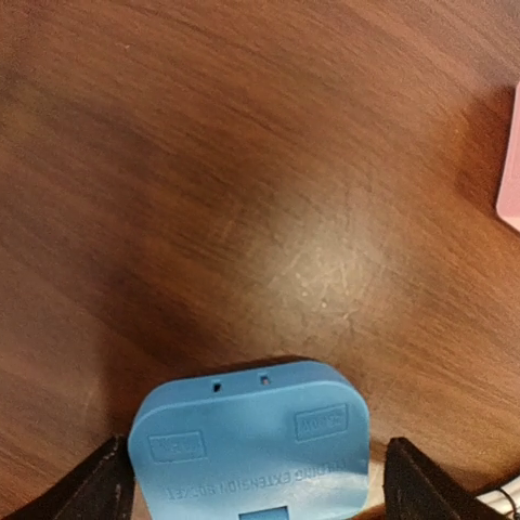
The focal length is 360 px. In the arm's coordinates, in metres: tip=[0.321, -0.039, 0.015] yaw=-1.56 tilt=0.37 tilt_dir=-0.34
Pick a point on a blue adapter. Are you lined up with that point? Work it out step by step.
Blue adapter: pixel (251, 417)
Where the gripper would land: (259, 459)
Error right in the image ≈ -0.002 m
Error up in the image ≈ 0.016 m
Image right, in the arm's axes = (cos(yaw), sin(yaw)) = (cos(-1.56), sin(-1.56)) = (0.011, -1.000)
Image up, in the arm's axes = (-sin(yaw), cos(yaw)) = (1.000, 0.011)
Move = error right × image right + error up × image up = -0.002 × (0.011, -1.000) + 0.016 × (1.000, 0.011) = (0.016, 0.002) m
Target = tip + move = (0.321, -0.039) + (0.016, 0.002) = (0.337, -0.037) m
Distance to move = √(0.016² + 0.002²) = 0.016 m
Lined up (within 0.02 m)? 0.016 < 0.02, so yes
